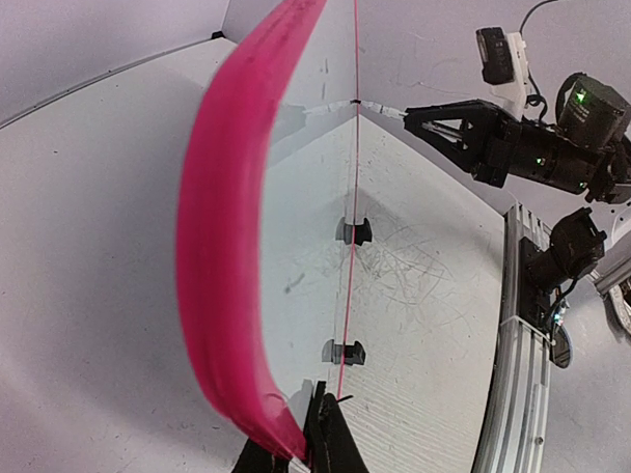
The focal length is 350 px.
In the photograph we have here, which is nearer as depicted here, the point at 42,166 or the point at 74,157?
the point at 42,166

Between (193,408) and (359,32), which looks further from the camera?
(359,32)

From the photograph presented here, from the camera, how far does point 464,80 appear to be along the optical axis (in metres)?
0.56

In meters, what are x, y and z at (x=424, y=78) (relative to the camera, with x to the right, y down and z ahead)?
(0.208, -0.295, 0.597)

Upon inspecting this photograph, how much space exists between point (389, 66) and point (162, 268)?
0.55m

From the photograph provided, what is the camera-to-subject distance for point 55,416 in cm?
20.0

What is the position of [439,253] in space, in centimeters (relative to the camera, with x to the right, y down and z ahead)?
(18.0, 2.5, 49.3)

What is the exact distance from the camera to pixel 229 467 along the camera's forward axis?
236 mm

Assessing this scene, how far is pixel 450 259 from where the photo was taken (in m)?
0.49

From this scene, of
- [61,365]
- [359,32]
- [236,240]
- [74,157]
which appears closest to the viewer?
[236,240]

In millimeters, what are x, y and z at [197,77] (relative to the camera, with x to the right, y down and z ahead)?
(-200, -272, 538)

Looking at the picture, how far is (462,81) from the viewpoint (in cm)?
56.8

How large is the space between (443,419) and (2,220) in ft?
1.69

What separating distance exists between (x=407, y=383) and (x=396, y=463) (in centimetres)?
8.8

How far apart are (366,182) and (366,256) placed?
0.14 metres

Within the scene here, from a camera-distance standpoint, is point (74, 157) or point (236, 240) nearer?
point (236, 240)

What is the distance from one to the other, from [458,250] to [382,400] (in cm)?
28.4

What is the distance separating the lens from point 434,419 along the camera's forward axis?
32.9cm

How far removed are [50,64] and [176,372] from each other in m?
0.46

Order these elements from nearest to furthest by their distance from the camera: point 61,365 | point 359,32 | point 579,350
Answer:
point 61,365, point 579,350, point 359,32

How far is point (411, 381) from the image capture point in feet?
1.14

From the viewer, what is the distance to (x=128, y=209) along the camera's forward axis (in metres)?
0.34

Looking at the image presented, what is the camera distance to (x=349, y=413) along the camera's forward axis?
303 mm
